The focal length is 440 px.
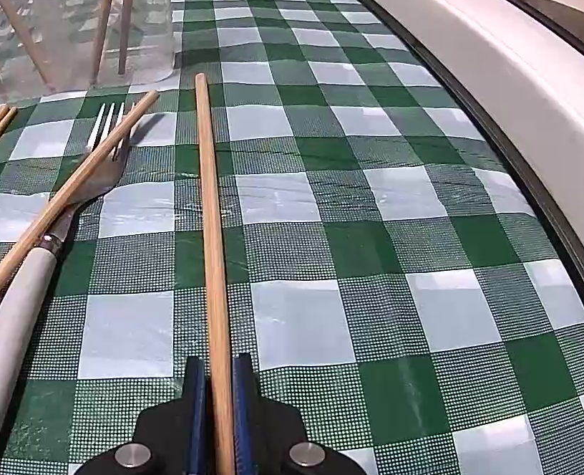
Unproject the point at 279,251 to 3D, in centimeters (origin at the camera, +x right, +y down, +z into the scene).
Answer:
(-0.5, 0.5, 16.1)

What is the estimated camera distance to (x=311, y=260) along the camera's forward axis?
160mm

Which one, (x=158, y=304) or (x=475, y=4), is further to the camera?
(x=475, y=4)

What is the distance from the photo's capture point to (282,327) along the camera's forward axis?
14.0 cm

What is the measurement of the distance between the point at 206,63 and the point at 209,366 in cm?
20.9

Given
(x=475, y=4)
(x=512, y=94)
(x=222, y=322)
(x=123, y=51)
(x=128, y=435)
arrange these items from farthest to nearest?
1. (x=475, y=4)
2. (x=123, y=51)
3. (x=512, y=94)
4. (x=222, y=322)
5. (x=128, y=435)

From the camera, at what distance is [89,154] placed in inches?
7.60

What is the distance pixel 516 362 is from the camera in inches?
5.39

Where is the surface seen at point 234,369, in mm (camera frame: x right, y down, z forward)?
(-15, 36, 117)

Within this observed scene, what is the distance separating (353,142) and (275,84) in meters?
0.070

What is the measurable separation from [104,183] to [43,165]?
4.0cm

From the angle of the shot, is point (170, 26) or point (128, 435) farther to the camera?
point (170, 26)

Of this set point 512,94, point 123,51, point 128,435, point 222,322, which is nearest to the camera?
point 128,435

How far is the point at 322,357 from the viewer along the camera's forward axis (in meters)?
0.133

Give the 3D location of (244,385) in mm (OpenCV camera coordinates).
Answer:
(-11, 37, 106)

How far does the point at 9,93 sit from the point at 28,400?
0.211 m

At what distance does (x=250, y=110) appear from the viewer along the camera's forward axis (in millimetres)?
227

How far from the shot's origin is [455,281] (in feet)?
0.521

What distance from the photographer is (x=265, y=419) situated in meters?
0.093

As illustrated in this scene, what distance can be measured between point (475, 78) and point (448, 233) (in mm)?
107

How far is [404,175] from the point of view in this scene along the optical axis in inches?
7.80

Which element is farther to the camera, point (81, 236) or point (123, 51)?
point (123, 51)

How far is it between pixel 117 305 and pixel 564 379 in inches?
6.43
